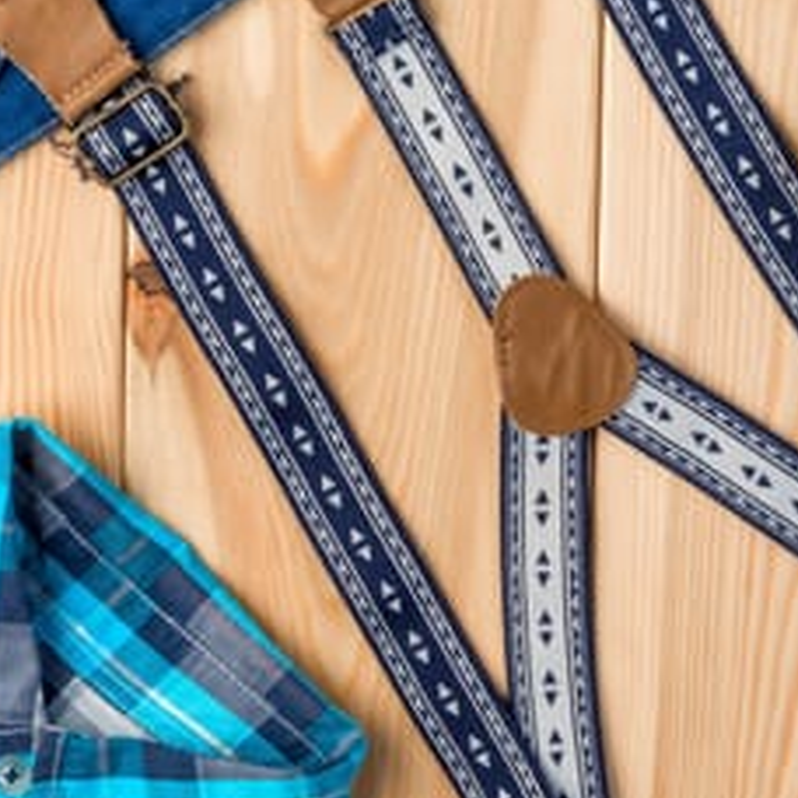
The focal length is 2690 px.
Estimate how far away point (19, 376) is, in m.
0.91
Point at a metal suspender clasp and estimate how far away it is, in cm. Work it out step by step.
Pixel: (117, 110)
Edges: (75, 162), (187, 78)
Apparent size = √((187 − 75)² + (162 − 78)²) = 140 px
Real size ≈ 4.6 cm
Depth = focal length × real size / apparent size = 2690 × 4.6 / 140 = 88.4 cm
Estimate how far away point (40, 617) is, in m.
0.89
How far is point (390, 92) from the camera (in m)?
0.90
